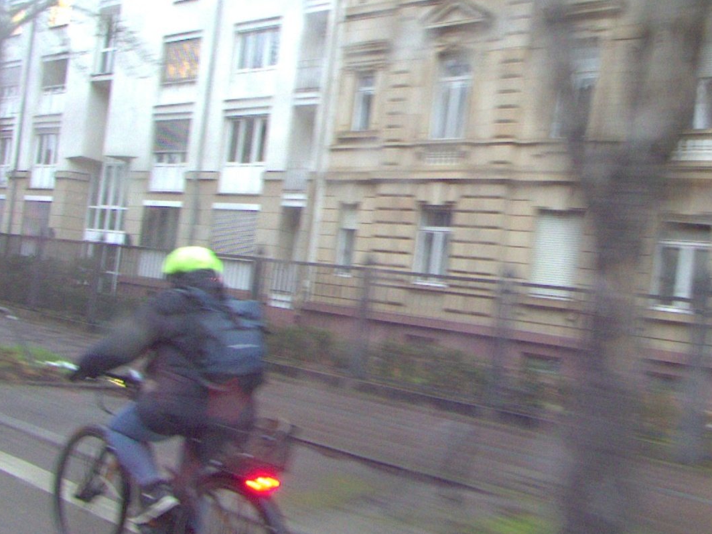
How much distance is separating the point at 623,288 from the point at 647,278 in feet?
0.61

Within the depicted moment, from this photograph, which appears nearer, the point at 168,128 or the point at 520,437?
the point at 520,437

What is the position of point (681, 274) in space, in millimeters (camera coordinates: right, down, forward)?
(6884, 122, 13226)

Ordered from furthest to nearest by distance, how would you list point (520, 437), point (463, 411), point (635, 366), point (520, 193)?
1. point (520, 193)
2. point (463, 411)
3. point (520, 437)
4. point (635, 366)

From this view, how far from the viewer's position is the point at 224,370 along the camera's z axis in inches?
113

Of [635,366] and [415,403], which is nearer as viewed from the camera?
[635,366]

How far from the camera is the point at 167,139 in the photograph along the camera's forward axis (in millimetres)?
24814

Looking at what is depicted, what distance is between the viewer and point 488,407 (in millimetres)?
9054

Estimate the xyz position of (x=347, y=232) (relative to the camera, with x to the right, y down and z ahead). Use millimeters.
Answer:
(-183, -939, 19678)

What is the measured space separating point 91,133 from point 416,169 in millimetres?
15635

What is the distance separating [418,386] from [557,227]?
23.0 feet

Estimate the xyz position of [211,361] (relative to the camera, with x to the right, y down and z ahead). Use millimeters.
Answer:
(-601, 390, 2904)

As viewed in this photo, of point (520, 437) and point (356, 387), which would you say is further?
point (356, 387)

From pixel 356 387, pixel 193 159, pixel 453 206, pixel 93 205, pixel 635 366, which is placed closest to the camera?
pixel 635 366

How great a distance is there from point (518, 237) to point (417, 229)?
2.95m

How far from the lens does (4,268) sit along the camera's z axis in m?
18.4

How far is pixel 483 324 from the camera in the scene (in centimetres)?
1574

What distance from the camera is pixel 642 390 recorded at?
13.1ft

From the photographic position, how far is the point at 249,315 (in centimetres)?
300

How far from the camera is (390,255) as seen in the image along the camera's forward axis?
17763mm

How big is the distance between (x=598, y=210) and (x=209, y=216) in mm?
19721

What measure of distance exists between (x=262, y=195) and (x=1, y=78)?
11.5m

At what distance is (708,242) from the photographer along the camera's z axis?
1308 centimetres
